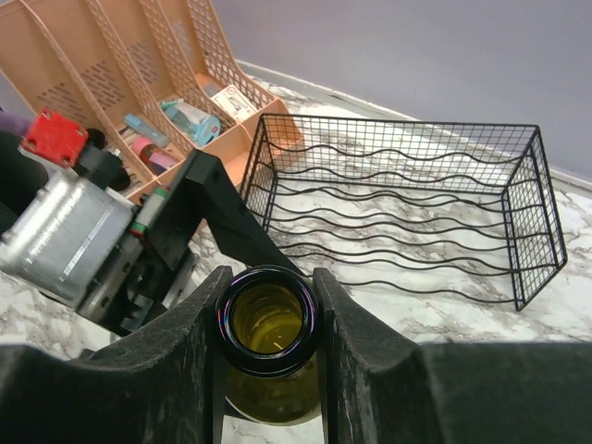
> How far off is pixel (223, 49) from whoever took this picture? Answer in a sentence.
The depth is 71.3 cm.
> From this vantage point, how far off is pixel (120, 151)? Tell me briefly.
Looks like 74.9 cm.
> Next, the distance between pixel (223, 49) and pixel (261, 393). Tell me briefly.
Around 70.0 cm.
> Can you estimate how far pixel (240, 109) is from pixel (292, 26)? Answer in a sentence.
They're about 18.7 cm apart.
